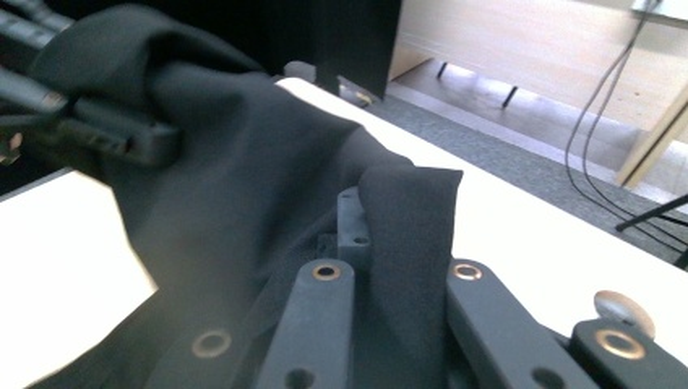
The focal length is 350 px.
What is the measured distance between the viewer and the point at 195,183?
0.148 metres

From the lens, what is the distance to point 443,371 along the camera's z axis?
63mm

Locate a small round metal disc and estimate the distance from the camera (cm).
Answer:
(614,310), 30.7 cm

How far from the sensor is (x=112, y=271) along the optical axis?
34.0 centimetres

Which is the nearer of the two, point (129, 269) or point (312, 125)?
point (312, 125)

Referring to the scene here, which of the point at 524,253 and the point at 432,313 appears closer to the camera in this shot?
the point at 432,313

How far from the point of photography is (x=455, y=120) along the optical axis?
1.620 metres

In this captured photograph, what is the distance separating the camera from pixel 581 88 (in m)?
1.256

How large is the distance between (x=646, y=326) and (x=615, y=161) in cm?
138.8

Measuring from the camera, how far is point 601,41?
1143mm

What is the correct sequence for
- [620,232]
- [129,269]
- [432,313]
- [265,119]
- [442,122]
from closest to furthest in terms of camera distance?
[432,313] < [265,119] < [129,269] < [620,232] < [442,122]

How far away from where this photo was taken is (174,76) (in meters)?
0.145

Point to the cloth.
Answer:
(406,243)

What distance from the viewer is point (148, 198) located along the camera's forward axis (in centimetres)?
15.6

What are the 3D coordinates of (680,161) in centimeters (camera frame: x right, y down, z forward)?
(114.6, -11.2, 119.1)

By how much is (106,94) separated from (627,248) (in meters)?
0.448

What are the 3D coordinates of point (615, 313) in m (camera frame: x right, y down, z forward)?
(0.238, 0.105, 0.305)

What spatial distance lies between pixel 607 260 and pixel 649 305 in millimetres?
49

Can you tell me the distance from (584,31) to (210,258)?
56.88 inches
